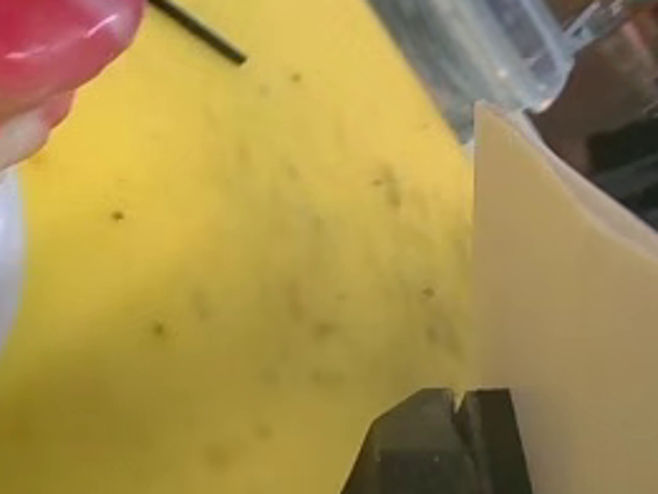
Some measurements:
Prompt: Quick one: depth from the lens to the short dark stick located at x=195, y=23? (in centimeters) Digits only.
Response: 29.5

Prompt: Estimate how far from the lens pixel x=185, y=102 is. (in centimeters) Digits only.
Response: 27.5

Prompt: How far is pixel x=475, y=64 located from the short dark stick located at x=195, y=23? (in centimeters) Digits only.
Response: 19.1

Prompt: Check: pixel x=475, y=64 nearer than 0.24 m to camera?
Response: no

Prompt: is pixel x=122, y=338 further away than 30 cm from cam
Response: no

